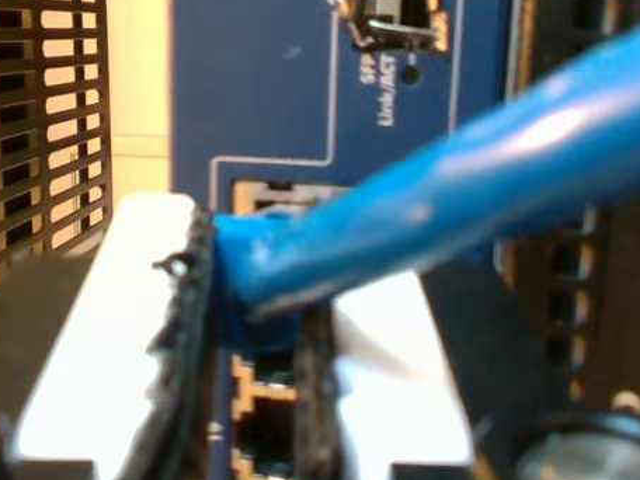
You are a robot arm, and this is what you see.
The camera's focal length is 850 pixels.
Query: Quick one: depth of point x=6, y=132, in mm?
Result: 377 millimeters
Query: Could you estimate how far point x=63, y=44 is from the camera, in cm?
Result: 43.3 centimeters
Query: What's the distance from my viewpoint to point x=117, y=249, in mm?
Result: 94 millimeters
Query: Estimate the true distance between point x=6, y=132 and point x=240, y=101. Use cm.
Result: 29.8 centimeters
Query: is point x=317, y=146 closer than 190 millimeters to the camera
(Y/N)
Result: Y
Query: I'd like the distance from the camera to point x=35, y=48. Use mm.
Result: 400 millimeters
